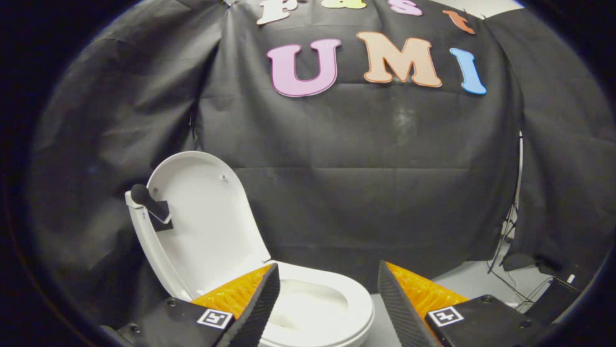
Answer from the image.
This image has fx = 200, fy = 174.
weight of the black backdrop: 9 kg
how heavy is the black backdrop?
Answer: 9 kg
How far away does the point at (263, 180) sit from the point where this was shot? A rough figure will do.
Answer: 80 cm
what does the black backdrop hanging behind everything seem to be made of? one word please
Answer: fabric
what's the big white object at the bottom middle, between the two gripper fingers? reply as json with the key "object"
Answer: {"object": "toilet"}
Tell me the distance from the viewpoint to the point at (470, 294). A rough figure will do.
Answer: 52 cm
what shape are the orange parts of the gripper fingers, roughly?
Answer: roughly triangular
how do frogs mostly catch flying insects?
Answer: they flick out a long sticky tongue to grab them.
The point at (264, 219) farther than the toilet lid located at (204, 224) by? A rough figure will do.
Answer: 32 cm
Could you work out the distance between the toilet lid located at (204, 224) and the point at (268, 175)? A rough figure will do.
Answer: 36 cm
